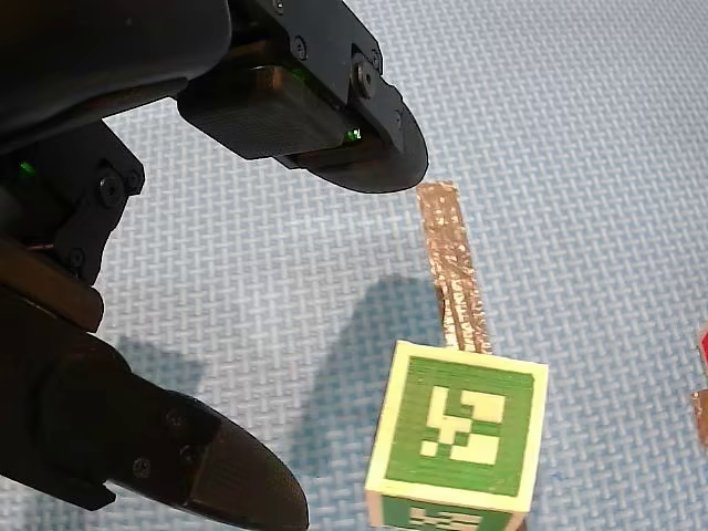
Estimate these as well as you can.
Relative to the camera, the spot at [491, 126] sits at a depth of 23.1 centimeters.
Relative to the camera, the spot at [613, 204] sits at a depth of 21.2 centimeters.
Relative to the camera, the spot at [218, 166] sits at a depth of 23.7 centimeters.
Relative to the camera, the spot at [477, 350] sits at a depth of 19.4 centimeters.
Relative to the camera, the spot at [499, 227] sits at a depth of 21.1 centimeters.
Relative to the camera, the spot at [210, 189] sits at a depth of 23.3 centimeters.
